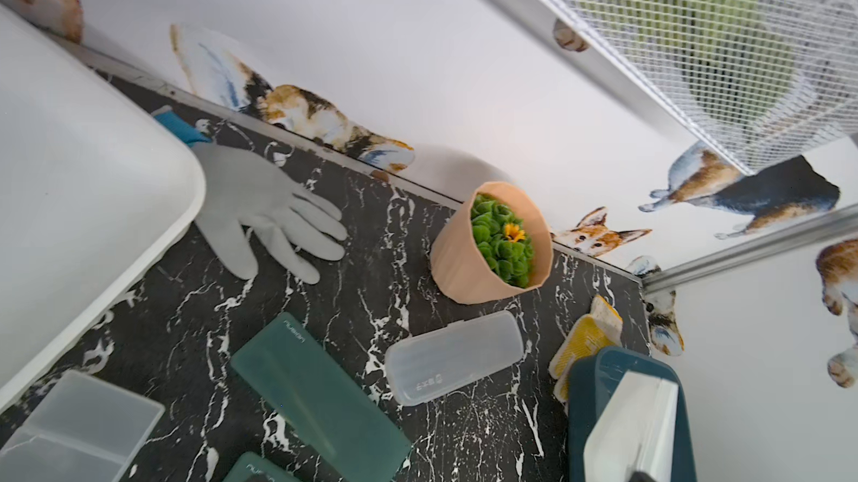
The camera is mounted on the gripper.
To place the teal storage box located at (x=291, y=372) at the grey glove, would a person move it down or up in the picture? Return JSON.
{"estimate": "up"}
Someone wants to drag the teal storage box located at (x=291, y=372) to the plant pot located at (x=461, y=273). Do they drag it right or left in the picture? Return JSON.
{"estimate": "right"}
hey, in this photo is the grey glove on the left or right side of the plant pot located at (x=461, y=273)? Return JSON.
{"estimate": "left"}
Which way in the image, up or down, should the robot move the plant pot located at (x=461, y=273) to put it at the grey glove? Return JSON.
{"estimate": "up"}
